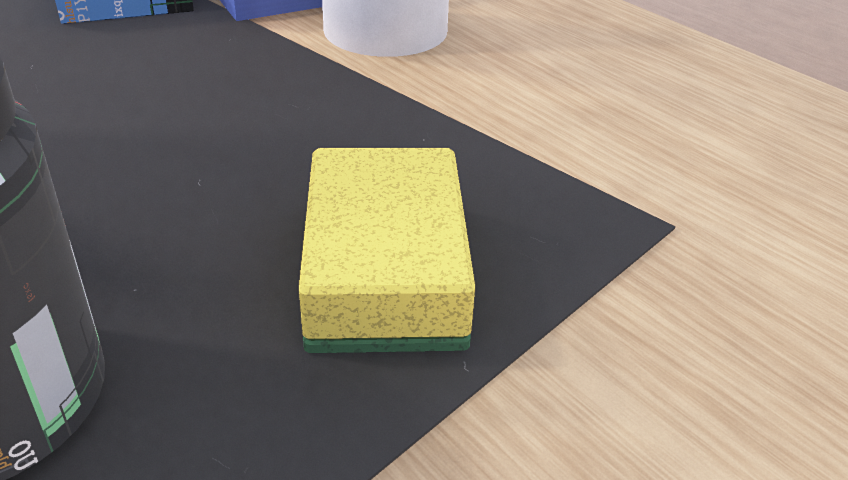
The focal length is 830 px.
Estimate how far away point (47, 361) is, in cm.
23.1
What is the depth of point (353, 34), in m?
0.475
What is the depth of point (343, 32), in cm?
47.8
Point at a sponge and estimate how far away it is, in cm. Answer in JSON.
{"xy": [385, 253], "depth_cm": 28.5}
